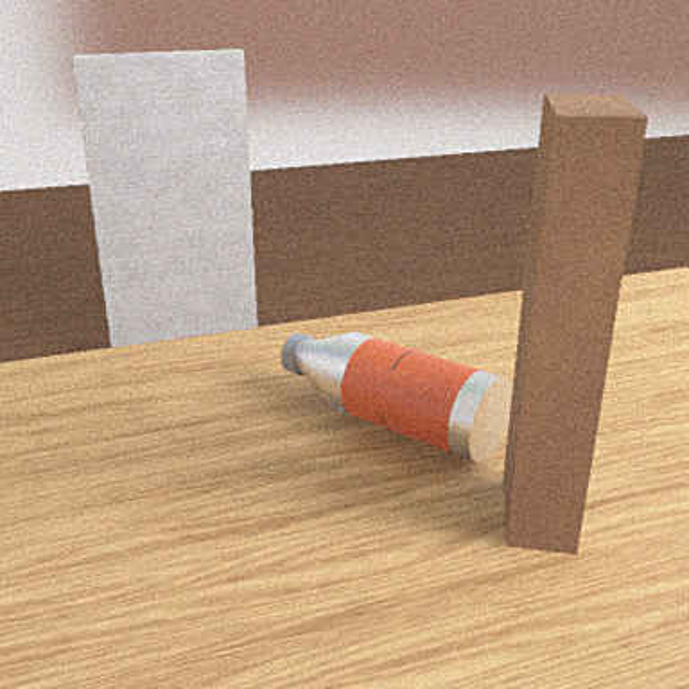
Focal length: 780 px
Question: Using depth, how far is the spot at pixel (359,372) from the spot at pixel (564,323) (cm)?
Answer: 17.9

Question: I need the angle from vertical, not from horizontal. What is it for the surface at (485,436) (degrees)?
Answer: 0

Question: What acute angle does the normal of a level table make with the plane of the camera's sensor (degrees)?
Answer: 25

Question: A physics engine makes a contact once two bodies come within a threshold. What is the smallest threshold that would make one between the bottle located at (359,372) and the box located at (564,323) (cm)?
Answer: 1.8

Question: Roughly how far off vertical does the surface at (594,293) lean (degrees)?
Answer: 0

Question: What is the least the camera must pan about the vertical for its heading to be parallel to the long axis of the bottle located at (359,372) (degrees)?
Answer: 53

